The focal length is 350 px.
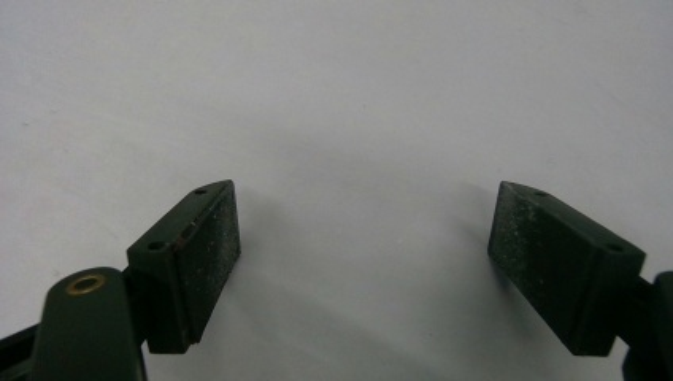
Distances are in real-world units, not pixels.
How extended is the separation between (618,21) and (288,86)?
0.493ft

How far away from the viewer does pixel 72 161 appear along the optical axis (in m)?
0.12

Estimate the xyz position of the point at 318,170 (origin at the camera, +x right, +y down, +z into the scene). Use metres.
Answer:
(-0.006, -0.007, 0.116)

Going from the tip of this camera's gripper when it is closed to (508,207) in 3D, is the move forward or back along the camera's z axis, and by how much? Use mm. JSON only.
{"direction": "back", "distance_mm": 27}

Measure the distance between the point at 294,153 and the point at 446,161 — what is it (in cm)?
5.3

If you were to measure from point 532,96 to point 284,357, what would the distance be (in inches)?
5.03

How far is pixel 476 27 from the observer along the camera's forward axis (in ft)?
0.49

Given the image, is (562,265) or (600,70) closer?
(562,265)

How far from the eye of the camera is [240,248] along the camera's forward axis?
10.3 cm

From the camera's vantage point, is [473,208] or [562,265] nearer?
[562,265]

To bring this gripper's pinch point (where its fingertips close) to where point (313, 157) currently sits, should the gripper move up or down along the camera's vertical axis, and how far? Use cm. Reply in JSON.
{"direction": "up", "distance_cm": 1.8}

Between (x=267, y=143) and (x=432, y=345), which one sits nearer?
(x=432, y=345)

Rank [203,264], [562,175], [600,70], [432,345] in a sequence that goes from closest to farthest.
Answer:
[203,264] < [432,345] < [562,175] < [600,70]

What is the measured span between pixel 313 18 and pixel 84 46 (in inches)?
3.73

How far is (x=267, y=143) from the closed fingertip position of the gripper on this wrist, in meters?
0.04

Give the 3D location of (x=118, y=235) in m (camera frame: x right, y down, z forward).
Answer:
(-0.066, 0.014, 0.104)

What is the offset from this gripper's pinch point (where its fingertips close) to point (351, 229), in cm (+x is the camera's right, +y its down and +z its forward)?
(-0.4, 0.6, -0.5)

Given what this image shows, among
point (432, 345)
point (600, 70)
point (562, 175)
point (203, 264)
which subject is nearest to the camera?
point (203, 264)

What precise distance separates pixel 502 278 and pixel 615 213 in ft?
0.15

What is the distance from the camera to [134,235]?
4.10 inches

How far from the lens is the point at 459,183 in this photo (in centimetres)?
11.5

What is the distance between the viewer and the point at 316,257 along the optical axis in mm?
103

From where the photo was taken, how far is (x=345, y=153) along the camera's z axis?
0.12 m

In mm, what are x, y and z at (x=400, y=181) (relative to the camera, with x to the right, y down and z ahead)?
(22, -3, 115)

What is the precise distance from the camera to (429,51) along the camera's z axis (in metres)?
0.14

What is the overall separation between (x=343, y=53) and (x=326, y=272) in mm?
90

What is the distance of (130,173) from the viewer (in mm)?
114
